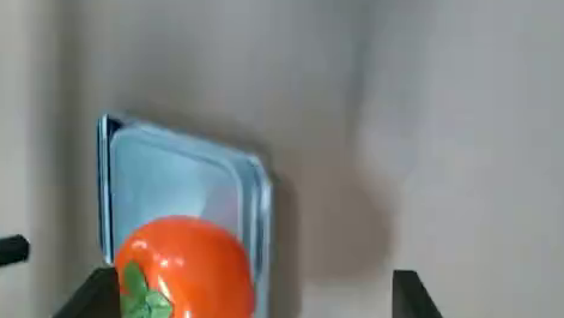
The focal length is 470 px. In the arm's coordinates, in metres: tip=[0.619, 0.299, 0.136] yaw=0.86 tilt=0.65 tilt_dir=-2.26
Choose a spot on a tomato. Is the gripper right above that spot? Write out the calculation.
Tomato: pixel (182, 268)
Where the gripper would land: (413, 182)
Error right in the picture: about -0.089 m
Error up in the picture: about -0.039 m
Picture right, in the arm's axes = (cos(yaw), sin(yaw)) = (cos(0.86), sin(0.86)) = (0.652, 0.758)
Picture up, in the arm's axes = (-sin(yaw), cos(yaw)) = (-0.758, 0.652)
Move = error right * picture right + error up * picture up = -0.089 * (0.652, 0.758) + (-0.039) * (-0.758, 0.652) = (-0.028, -0.093) m
Goal = tip + move = (0.619, 0.299) + (-0.028, -0.093) = (0.591, 0.206) m
Distance to move = sqrt((-0.028)^2 + (-0.093)^2) = 0.097 m
Lined up (within 0.02 m)? 0.097 >= 0.02, so no
